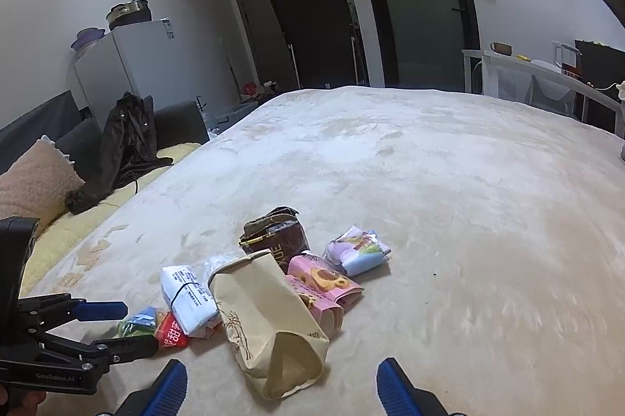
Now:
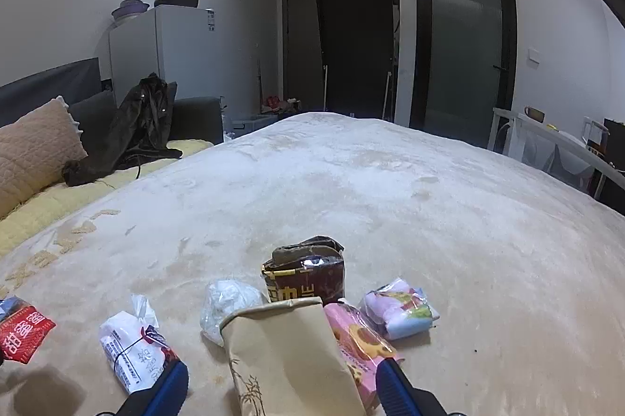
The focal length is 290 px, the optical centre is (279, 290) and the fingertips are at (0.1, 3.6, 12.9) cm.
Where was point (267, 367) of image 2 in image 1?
[242, 304]
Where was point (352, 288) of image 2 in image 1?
[319, 242]
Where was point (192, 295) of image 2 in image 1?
[196, 274]
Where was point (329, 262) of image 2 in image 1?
[287, 225]
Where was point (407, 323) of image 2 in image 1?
[359, 259]
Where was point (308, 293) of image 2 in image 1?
[277, 251]
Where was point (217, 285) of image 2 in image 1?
[209, 261]
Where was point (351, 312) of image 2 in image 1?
[313, 260]
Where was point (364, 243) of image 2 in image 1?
[331, 204]
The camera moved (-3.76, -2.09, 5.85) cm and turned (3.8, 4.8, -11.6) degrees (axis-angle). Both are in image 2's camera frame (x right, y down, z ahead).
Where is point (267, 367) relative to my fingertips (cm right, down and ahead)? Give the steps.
Match in image 1: (242, 304)
Lens distortion: small
Corrected for the turn = (242, 304) rotated by (-3.8, -4.8, 11.6) degrees = (213, 313)
Parallax in x = 213 - 267 = -54 px
Pixels from centre = 213 - 279 = -66 px
Depth = (focal length × move right - pixels from centre × move ahead) / parallax = (290 × (-3.76) - (-66) × 5.85) / (-54) = (-1090.4 - (-386.1)) / (-54) = -704.3 / (-54) = 13.0 cm
Right of the camera ≈ -0.6 cm
Down from the camera ≈ 3.6 cm
Offset = (right, down, depth) - fingertips = (-0.6, 3.6, 13.0) - (0.1, 3.6, 12.9) = (-0.7, 0.0, 0.1) cm
Between the fingers? yes
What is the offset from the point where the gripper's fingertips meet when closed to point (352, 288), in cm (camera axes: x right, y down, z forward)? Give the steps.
Match in image 1: (319, 242)
Lens distortion: small
Corrected for the turn = (319, 242) rotated by (-3.8, -4.8, 11.6) degrees = (301, 268)
Parallax in x = 301 - 352 = -51 px
Pixels from centre = 301 - 279 = 22 px
Depth = (focal length × move right - pixels from centre × move ahead) / parallax = (290 × (-3.76) - 22 × 5.85) / (-51) = (-1090.4 - 128.7) / (-51) = -1219.1 / (-51) = 23.9 cm
Right of the camera = (x - centre x) × depth / focal length = (352 - 279) × 23.9 / 290 = 6.0 cm
Down from the camera = (y - centre y) × depth / focal length = (288 - 290) × 23.9 / 290 = -0.2 cm
Offset = (right, down, depth) - fingertips = (6.0, -0.2, 23.9) - (0.1, 3.6, 12.9) = (5.9, -3.8, 11.0) cm
Between the fingers? no
